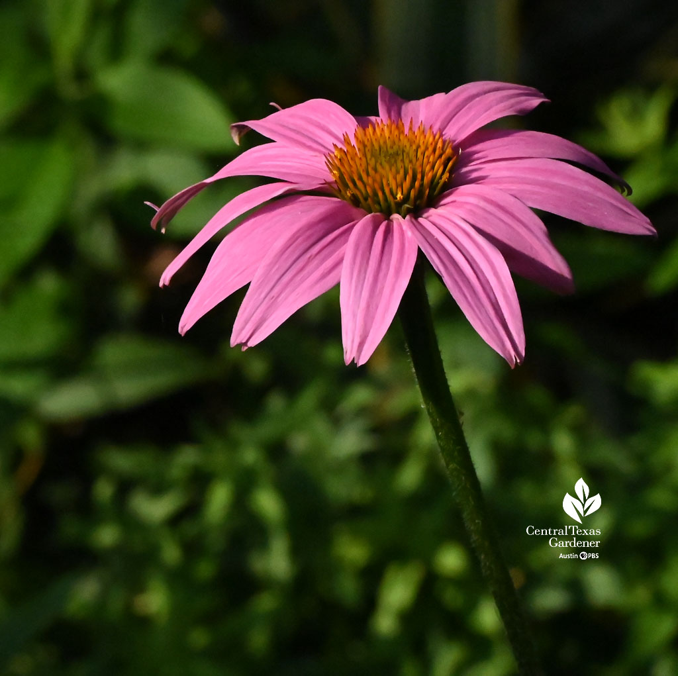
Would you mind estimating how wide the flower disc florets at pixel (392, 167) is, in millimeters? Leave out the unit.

26

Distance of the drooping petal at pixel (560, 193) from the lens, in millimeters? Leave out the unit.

268

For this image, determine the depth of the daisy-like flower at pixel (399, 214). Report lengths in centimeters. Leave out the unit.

27.9

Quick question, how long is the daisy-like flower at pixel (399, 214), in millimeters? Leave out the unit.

94

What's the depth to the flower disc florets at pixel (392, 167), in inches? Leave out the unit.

11.1

